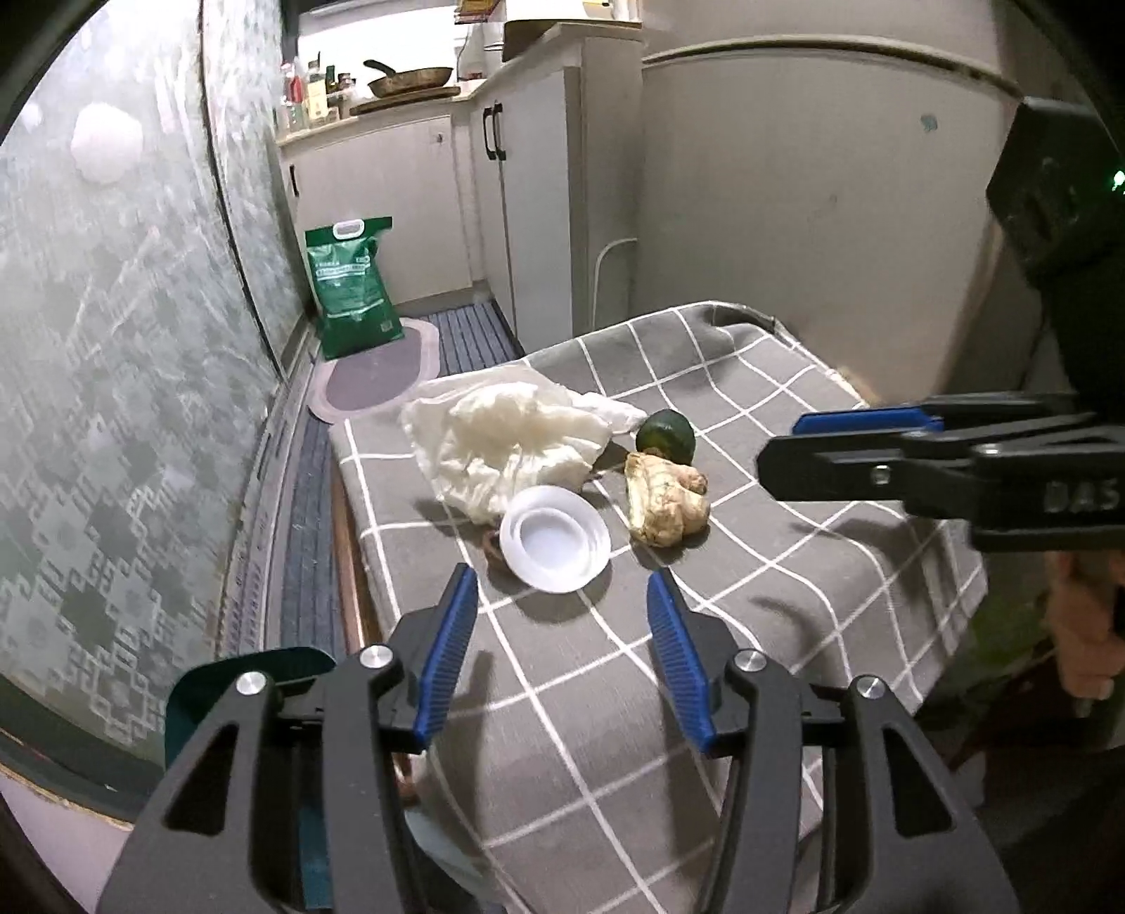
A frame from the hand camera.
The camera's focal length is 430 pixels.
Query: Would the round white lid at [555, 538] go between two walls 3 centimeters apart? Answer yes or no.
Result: No.
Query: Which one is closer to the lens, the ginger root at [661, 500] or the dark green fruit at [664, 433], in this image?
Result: ginger root
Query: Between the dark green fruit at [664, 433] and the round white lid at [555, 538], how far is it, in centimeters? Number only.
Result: 6.6
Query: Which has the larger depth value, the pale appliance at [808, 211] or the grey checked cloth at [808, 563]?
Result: pale appliance
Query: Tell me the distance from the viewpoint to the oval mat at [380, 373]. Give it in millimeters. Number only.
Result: 1106
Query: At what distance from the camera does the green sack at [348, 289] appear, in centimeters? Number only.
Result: 109.0
